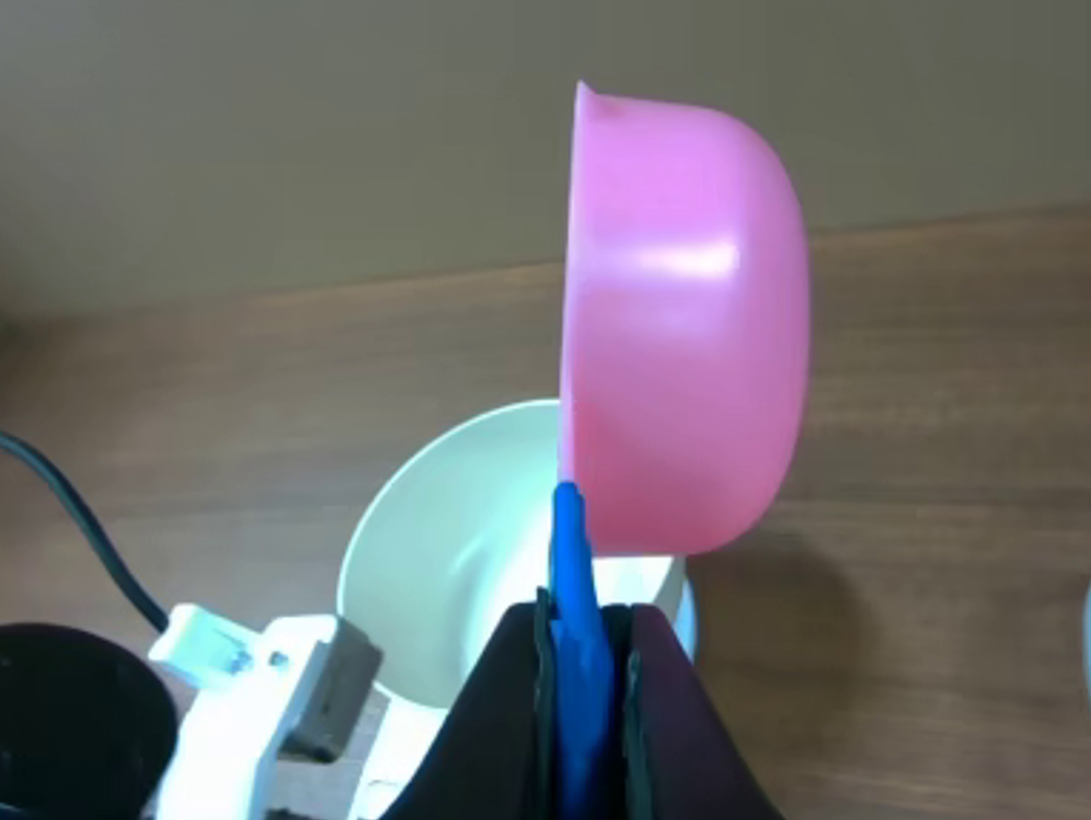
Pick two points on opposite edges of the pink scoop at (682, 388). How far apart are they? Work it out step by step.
Actual size ≈ 5.8 cm
Edges: (674, 554), (697, 108)
Size in pixels = √((697 − 674)² + (554 − 108)²) = 447 px
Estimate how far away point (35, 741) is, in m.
0.20
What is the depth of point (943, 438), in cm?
50.9
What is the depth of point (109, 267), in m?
0.90
